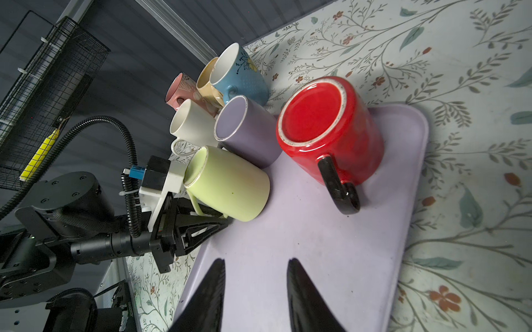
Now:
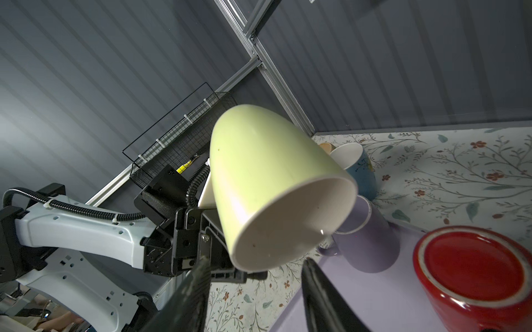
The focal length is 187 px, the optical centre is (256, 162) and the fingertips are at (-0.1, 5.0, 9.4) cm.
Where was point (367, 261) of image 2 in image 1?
[255, 159]
